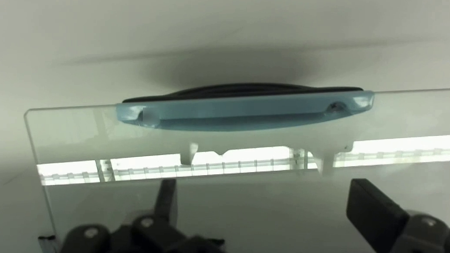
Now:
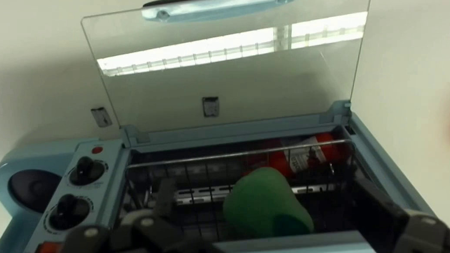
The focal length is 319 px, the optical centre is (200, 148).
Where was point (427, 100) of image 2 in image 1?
out of view
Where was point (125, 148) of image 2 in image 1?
out of view
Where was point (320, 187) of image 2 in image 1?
out of view
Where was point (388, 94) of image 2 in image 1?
out of view
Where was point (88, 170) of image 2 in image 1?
out of view
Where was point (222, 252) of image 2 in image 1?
on the gripper
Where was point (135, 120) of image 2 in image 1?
out of view
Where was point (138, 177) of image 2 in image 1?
out of view
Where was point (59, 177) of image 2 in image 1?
out of view
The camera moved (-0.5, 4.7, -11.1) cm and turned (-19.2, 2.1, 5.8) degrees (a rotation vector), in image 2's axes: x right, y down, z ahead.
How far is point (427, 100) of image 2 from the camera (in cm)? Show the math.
In image 1: out of view, so can't triangulate
Depth by eye ~ 38.8 cm
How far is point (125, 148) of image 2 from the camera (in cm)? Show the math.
In image 1: out of view, so can't triangulate
Depth by eye ~ 36.6 cm
